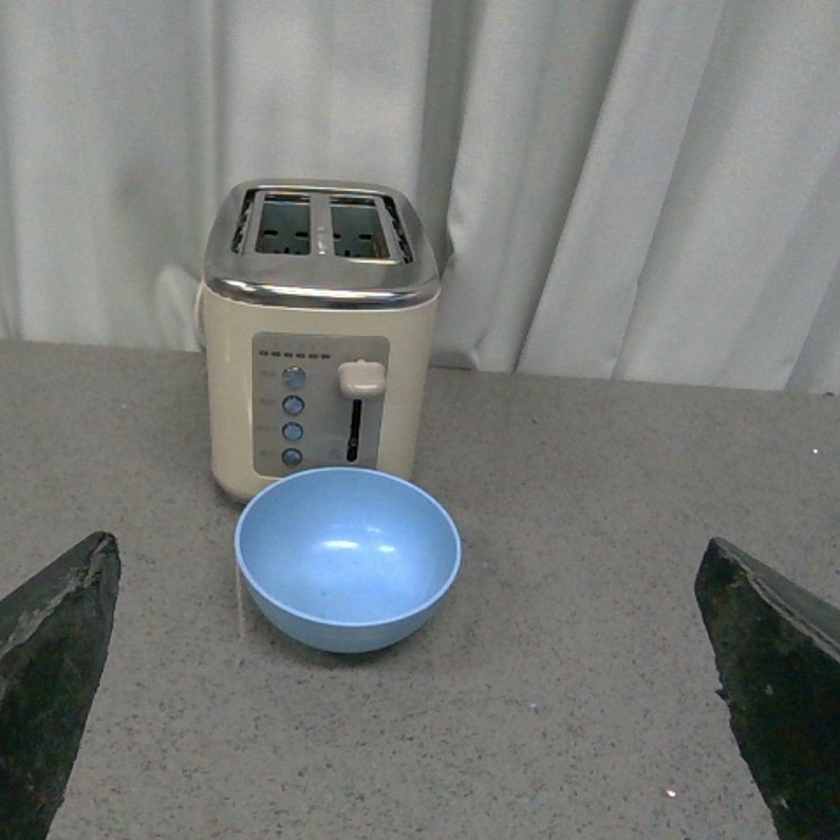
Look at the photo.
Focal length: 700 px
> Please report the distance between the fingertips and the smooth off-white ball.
Not in view.
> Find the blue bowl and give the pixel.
(349, 557)
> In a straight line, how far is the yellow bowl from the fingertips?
Not in frame.
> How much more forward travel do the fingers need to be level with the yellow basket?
Not in frame.
